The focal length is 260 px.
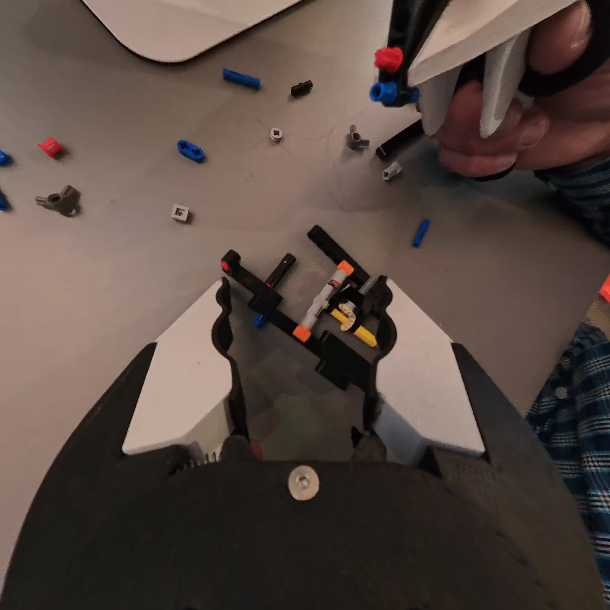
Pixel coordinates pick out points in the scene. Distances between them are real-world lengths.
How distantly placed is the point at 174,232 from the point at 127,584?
0.494 feet

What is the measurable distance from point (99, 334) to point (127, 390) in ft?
0.29

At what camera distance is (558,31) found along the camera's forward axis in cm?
9.3

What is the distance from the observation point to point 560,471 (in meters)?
0.18

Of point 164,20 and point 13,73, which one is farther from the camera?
point 164,20

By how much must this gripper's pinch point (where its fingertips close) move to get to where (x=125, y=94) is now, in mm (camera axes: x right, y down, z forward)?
(-107, -110, 1)

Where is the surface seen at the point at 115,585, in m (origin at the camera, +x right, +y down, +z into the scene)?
(-0.028, 0.042, 0.038)

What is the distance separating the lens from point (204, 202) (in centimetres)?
15.8

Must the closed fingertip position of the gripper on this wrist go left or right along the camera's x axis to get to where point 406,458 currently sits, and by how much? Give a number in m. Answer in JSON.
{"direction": "right", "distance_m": 0.026}

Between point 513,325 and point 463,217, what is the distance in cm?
9.8

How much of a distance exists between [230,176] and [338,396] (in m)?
0.16

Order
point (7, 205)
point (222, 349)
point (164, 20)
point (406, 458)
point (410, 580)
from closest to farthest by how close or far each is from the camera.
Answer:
1. point (410, 580)
2. point (406, 458)
3. point (222, 349)
4. point (7, 205)
5. point (164, 20)

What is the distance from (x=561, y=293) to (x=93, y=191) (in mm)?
363

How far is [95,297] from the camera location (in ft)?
0.45

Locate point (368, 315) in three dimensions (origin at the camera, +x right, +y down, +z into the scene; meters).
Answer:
(0.044, 0.007, 0.176)

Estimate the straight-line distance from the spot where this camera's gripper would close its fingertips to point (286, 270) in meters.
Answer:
0.02

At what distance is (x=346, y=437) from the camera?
0.17m

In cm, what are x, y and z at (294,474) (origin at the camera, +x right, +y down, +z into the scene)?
(-0.2, 3.4, 5.1)

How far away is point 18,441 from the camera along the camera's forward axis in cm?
12.3

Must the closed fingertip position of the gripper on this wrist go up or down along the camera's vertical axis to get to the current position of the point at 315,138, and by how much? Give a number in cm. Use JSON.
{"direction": "up", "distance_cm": 10.3}

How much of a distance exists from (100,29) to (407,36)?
190 millimetres

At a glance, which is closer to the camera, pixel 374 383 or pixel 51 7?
pixel 374 383

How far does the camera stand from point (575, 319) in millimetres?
231

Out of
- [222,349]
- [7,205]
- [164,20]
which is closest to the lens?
[222,349]

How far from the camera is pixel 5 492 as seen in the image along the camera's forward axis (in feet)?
0.39

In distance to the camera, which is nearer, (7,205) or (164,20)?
(7,205)

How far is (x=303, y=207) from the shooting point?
175 mm
